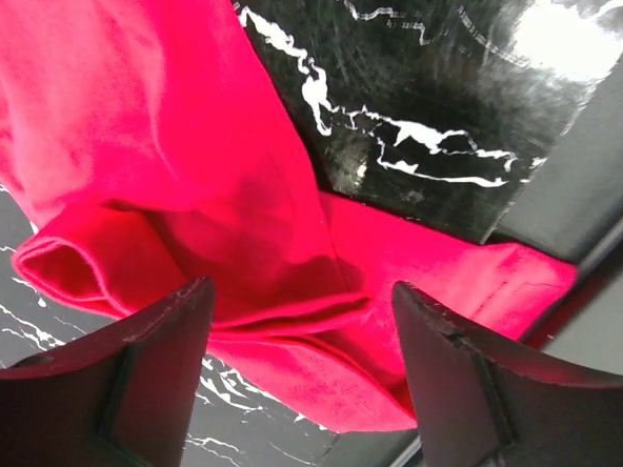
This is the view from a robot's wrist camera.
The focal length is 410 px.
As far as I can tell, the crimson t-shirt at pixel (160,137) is 0.145 m from the camera.
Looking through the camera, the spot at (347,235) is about 0.164 m away.
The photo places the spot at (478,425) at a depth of 0.073 m.
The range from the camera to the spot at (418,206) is 0.153 m.
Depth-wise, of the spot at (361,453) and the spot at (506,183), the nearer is the spot at (506,183).
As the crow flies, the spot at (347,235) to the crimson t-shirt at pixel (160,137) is 0.079 m.
